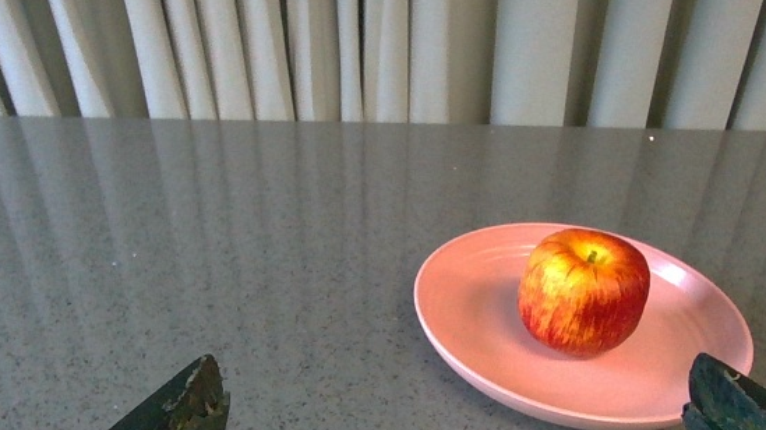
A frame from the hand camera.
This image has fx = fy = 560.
**Question:** Compute the depth of the plate in camera coordinates.
**Answer:** 12.0 inches

**Question:** the depth at the apple?
**Answer:** 11.5 inches

**Question:** I'd like to know the width of the apple.
**Answer:** 2.6 inches

**Question:** need distance the apple seen at (583, 289) to the plate seen at (629, 390)
**Answer:** 2.6 inches

